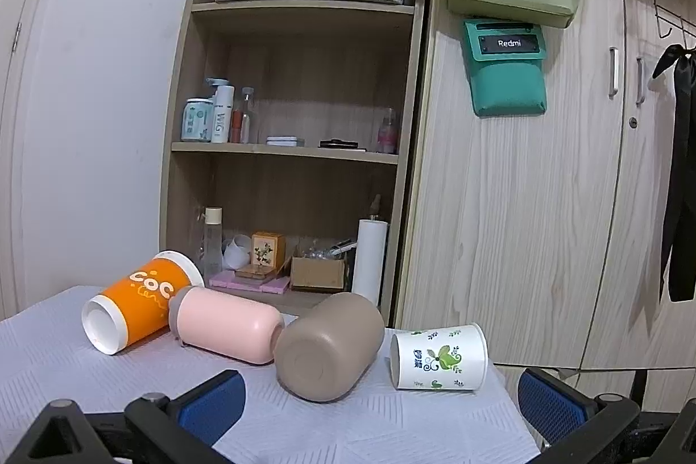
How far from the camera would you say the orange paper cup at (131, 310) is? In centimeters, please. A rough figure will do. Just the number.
38

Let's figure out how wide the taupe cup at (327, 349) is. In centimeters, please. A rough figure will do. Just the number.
8

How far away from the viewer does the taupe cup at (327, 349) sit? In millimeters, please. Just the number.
348

